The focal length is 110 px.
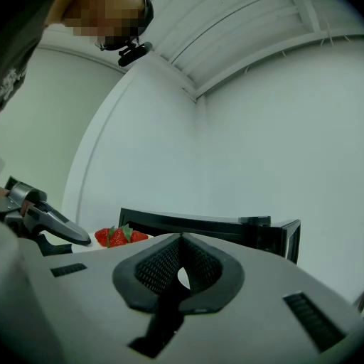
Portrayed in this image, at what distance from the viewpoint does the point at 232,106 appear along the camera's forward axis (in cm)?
100.6

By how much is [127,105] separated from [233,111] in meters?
1.069

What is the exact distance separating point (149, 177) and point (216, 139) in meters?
0.808

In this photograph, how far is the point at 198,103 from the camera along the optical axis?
1.372 m

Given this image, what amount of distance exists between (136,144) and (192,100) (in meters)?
1.222

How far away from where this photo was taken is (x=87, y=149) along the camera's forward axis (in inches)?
21.44

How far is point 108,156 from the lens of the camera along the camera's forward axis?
2.101 feet

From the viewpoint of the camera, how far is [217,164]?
101.7 cm

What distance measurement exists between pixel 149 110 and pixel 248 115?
96.9 cm

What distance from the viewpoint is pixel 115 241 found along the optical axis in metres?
0.147

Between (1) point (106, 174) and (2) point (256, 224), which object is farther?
(1) point (106, 174)

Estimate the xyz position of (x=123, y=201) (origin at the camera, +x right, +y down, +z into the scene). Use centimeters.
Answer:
(-39.2, 13.1, 66.4)

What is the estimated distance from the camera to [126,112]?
2.435 ft

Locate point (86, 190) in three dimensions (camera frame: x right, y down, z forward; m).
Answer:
(-0.578, 0.051, 0.526)

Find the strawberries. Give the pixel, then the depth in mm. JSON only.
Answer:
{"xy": [121, 235], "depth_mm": 156}

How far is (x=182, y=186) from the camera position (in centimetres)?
100.5

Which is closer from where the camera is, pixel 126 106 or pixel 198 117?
pixel 126 106

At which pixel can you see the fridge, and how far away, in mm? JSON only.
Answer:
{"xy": [241, 231], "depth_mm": 181}

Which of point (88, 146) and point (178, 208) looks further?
point (178, 208)
